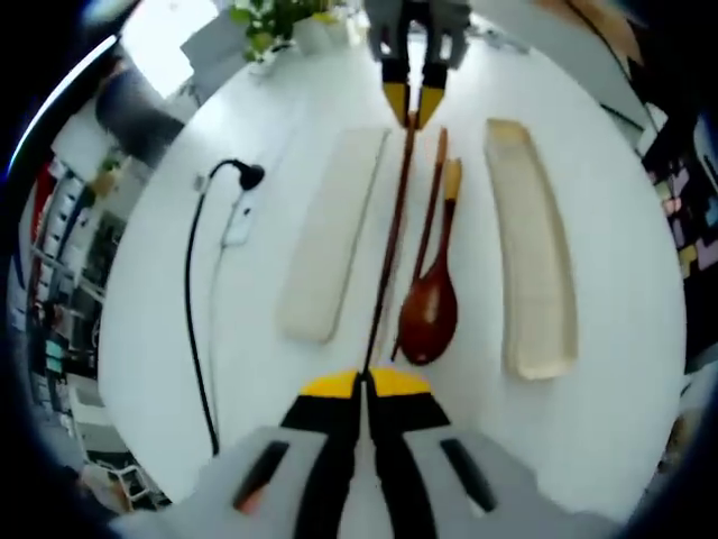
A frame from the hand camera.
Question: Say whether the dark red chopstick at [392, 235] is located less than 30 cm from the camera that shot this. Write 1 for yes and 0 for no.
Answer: 1

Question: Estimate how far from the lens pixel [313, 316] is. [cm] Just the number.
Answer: 18

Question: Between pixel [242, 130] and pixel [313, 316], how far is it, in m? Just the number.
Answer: 0.38

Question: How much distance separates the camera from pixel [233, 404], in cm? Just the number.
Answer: 16

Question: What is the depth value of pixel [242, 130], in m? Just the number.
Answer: 0.34

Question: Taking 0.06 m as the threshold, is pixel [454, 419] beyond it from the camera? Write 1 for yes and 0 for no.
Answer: 1

